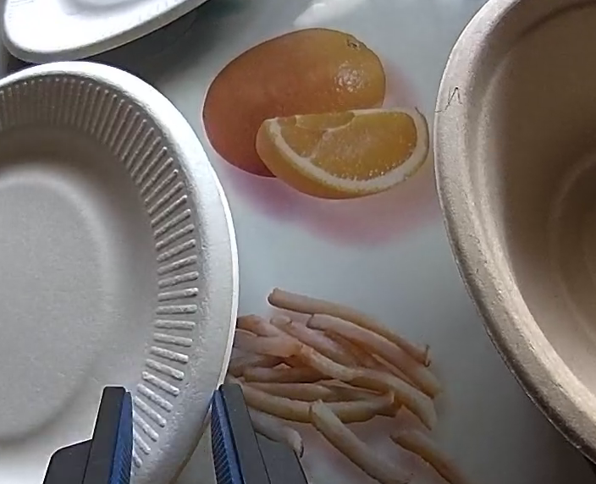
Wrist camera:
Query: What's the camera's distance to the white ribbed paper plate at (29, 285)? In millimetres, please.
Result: 157 mm
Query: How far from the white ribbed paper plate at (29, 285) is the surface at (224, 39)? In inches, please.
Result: 5 in
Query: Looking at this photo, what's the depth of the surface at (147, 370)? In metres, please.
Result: 0.13 m
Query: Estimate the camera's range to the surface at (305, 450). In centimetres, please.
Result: 13 cm
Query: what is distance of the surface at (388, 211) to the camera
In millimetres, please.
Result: 151 mm
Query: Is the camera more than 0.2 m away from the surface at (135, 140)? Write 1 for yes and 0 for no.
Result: 0
